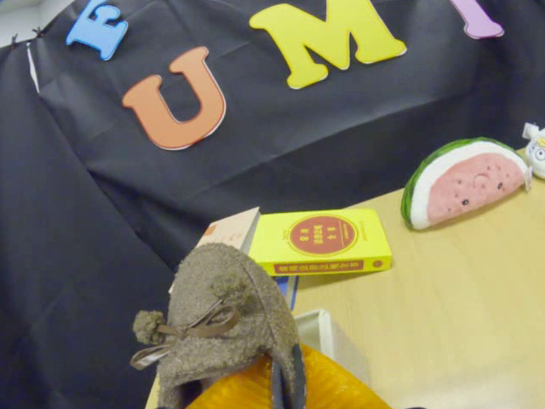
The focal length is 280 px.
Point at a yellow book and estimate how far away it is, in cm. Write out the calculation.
Location: (323, 240)
Edges: (250, 246), (386, 238)
Apparent span = sqrt((386 - 250)**2 + (246 - 238)**2) = 136 px
Physical span ~ 26.5 cm
Depth = focal length * physical span / apparent span = 280 * 26.5 / 136 = 54.6 cm
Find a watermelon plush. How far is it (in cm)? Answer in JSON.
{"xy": [474, 170], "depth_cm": 45.1}
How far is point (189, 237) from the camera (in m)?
0.938
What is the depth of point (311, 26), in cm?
54.6
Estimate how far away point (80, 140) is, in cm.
69.6
